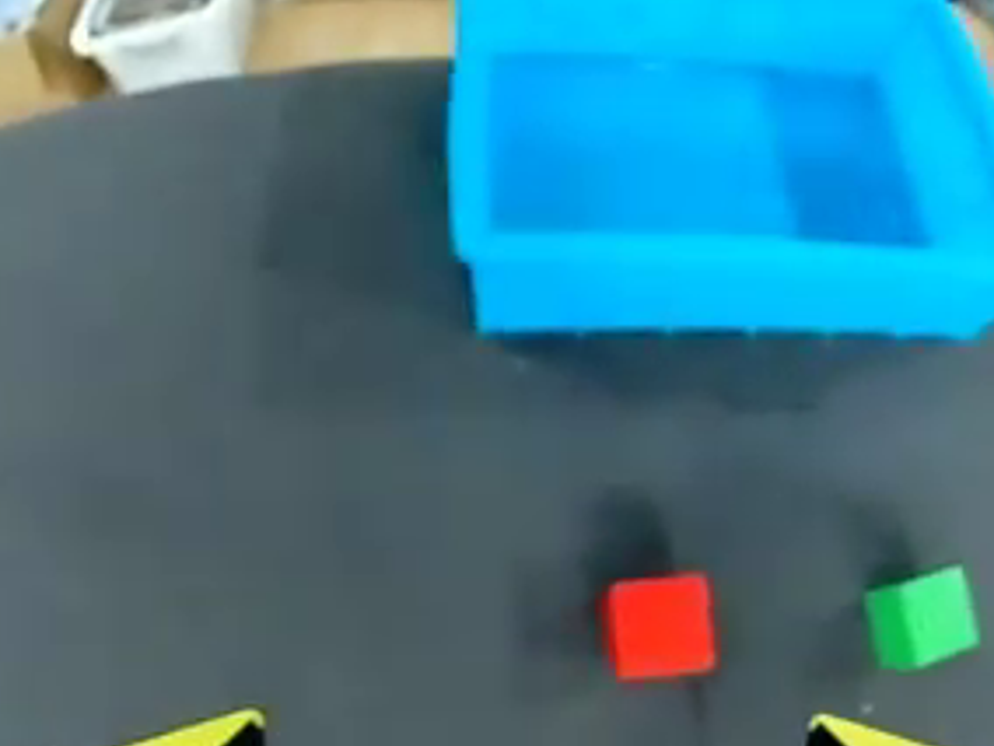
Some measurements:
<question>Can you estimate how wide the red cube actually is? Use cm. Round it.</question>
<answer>about 4 cm</answer>
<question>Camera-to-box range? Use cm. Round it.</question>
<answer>about 22 cm</answer>
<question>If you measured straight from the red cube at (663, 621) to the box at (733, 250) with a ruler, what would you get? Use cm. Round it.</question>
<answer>about 12 cm</answer>
